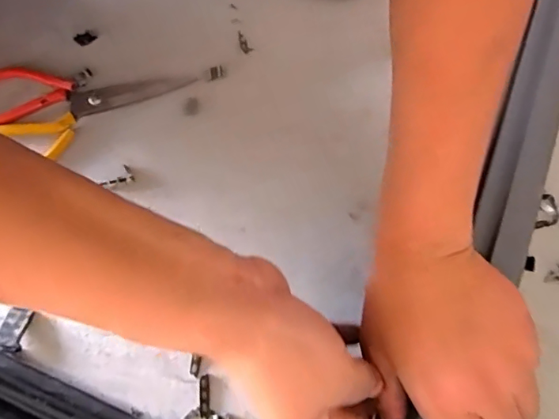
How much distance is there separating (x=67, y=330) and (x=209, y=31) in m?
0.27

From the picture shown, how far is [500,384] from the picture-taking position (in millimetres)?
260

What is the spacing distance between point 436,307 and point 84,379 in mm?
254

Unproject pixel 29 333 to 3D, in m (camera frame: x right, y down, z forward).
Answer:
(-0.185, 0.089, 0.374)

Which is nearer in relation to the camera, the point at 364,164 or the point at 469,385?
the point at 469,385

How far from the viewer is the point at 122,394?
36.8cm

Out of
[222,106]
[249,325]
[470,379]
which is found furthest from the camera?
[222,106]

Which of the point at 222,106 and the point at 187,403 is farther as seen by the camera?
the point at 222,106

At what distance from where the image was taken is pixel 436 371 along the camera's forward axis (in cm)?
26.1

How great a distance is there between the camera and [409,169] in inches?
10.56

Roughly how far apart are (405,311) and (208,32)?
11.59 inches

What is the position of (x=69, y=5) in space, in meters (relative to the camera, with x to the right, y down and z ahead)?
(-0.194, -0.189, 0.433)

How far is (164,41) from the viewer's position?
426 millimetres

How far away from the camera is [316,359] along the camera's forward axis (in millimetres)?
241

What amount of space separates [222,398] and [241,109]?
223 millimetres

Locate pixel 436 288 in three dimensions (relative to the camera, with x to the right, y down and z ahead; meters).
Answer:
(0.082, 0.040, 0.264)

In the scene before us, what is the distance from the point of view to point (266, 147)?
406mm

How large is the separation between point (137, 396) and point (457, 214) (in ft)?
0.84

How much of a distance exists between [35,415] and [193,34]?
0.32 meters

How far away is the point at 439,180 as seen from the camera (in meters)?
0.27

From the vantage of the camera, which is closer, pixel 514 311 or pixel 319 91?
pixel 514 311

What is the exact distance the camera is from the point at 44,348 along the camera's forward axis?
373 millimetres

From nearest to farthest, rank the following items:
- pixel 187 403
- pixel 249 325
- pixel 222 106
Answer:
pixel 249 325 → pixel 187 403 → pixel 222 106
